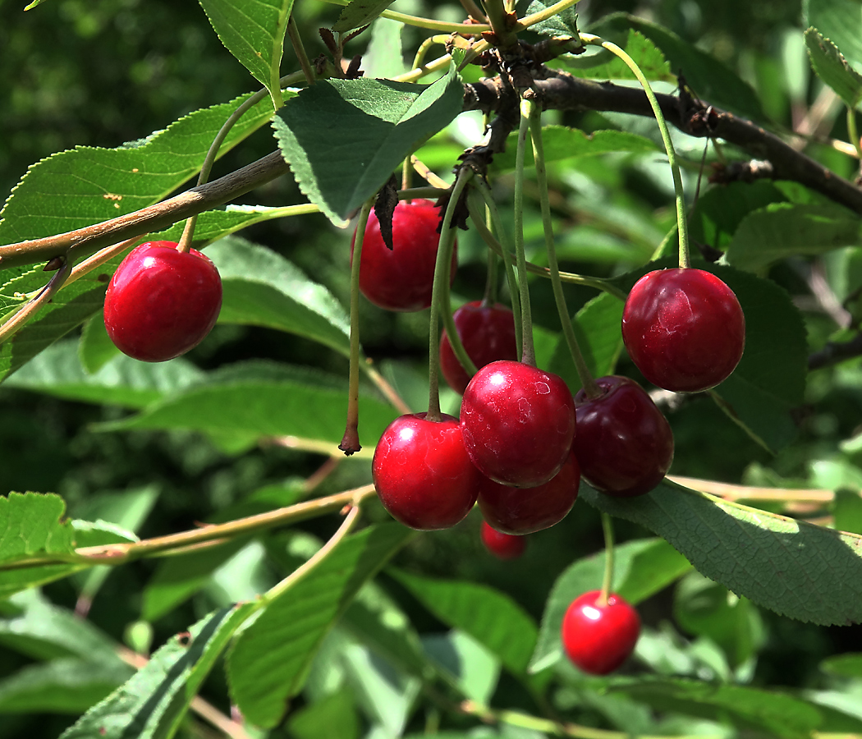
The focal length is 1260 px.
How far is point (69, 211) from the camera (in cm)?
19.0
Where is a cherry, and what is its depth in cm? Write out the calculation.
Pixel: (684, 328)
Edge pixels: (641, 277), (724, 378)
Size in pixels = √((724 - 641)² + (378 - 277)²) = 131 px
True size ≈ 1.8 cm
Depth = focal length × true size / size in pixels = 1260 × 1.8 / 131 = 17.3 cm
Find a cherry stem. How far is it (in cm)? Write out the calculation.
Pixel: (552, 256)
Edge pixels: (527, 101), (589, 396)
Size in pixels = √((589 - 527)² + (396 - 101)²) = 301 px
True size ≈ 4.7 cm
Depth = focal length × true size / size in pixels = 1260 × 4.7 / 301 = 19.7 cm
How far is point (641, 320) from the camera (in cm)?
18.1
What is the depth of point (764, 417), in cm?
22.2
